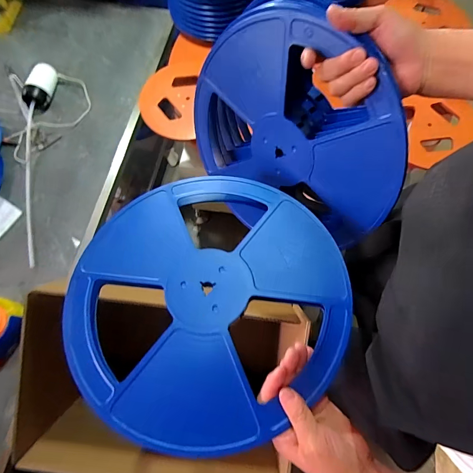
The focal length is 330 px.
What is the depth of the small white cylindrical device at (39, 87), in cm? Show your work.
Opposite edges: (44, 62), (28, 107)
Actual size ≈ 14.8 cm
Apparent size = √((44 - 28)² + (107 - 62)²) = 48 px
Distance from the camera = focal length · actual size / apparent size = 330 · 14.8 / 48 = 101.8 cm
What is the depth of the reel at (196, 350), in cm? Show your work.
Opposite edges: (62, 316), (352, 316)
Actual size ≈ 34.0 cm
Apparent size = 352 - 62 = 290 px
Distance from the camera = focal length · actual size / apparent size = 330 · 34.0 / 290 = 38.7 cm
